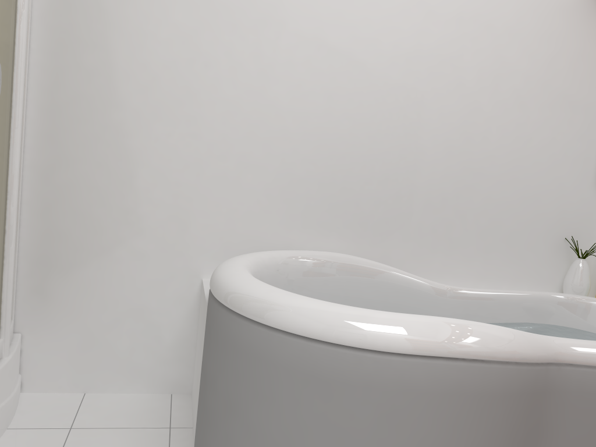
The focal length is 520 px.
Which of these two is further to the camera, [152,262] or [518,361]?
[152,262]

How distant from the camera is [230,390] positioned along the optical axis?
1352 millimetres

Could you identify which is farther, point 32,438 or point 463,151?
point 463,151

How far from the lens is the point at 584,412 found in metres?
1.47

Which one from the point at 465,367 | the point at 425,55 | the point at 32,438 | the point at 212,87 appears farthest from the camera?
the point at 425,55

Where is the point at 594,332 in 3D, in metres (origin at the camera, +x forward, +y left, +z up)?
(2.15, -1.23, -0.45)

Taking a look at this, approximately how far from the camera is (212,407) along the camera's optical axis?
1.43 m

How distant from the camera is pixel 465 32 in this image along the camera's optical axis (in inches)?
86.4

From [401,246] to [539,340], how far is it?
911 millimetres

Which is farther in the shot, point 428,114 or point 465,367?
point 428,114

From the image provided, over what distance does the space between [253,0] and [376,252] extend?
1133 millimetres

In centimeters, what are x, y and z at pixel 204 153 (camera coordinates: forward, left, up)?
(202, 37, 27)

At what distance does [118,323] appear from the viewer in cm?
203

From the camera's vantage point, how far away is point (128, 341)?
2.05 meters

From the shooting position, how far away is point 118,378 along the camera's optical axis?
2.06m

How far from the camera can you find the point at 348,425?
1190mm

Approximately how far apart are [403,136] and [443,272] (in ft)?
2.09

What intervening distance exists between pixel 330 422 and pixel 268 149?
3.85 feet

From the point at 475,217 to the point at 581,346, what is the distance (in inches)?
36.5

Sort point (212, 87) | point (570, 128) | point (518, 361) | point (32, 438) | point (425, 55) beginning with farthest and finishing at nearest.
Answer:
1. point (570, 128)
2. point (425, 55)
3. point (212, 87)
4. point (32, 438)
5. point (518, 361)

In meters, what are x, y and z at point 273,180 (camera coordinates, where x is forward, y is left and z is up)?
(2.09, 0.10, 0.17)

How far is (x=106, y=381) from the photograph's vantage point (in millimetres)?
2048

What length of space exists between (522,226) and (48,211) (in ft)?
6.61
